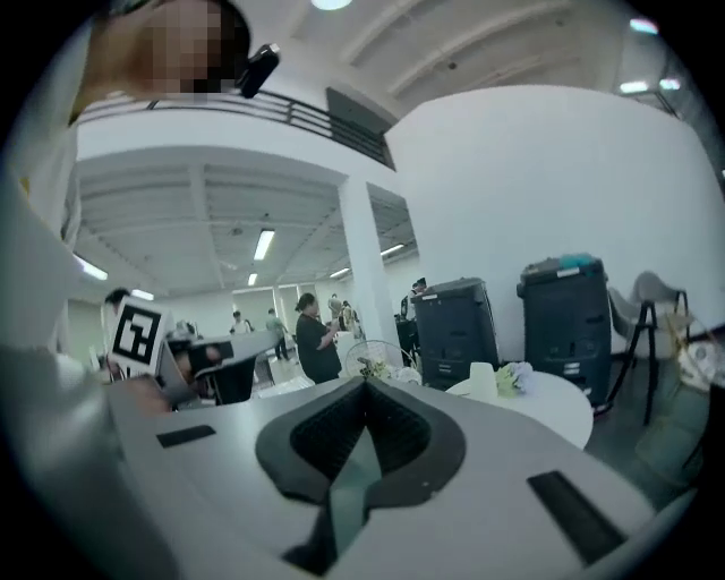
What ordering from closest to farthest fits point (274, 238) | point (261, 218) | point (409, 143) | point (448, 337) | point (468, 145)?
point (448, 337)
point (468, 145)
point (409, 143)
point (261, 218)
point (274, 238)

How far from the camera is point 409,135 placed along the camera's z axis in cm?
192.1

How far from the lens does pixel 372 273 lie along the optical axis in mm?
1523

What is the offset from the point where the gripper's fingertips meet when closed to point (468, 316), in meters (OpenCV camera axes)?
(0.734, 0.126, 0.984)

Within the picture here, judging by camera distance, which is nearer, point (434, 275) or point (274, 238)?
point (434, 275)

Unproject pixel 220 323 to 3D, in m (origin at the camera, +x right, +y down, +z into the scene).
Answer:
(-3.835, 0.857, 3.714)

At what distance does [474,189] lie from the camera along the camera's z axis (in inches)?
59.31

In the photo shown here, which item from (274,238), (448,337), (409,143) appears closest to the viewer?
(448,337)

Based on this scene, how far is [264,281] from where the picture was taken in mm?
4372

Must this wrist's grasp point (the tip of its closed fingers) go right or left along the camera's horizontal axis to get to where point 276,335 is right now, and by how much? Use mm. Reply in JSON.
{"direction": "left", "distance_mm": 97}

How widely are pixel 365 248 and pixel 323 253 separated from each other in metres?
2.928

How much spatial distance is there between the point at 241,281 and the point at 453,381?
16.878 ft

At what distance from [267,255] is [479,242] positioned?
4024mm

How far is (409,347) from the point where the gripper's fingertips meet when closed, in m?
1.904

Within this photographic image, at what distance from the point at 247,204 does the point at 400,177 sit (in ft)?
7.049

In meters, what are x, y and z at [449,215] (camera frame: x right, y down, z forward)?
(0.976, -0.875, 1.775)

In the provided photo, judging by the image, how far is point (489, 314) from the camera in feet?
3.909

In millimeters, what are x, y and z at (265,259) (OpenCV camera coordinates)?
(-2409, -758, 3786)

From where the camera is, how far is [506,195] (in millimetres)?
1275

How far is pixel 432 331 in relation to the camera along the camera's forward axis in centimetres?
129.4

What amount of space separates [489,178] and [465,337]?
64.31 inches

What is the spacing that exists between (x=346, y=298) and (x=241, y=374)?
4.625 m

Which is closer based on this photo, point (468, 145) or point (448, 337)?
point (448, 337)

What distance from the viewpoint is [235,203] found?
175.5cm

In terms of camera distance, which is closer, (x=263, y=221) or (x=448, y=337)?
(x=448, y=337)

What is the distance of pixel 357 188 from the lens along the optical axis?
1.601 metres

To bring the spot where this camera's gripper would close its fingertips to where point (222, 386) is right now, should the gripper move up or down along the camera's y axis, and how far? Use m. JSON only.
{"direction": "down", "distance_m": 0.069}
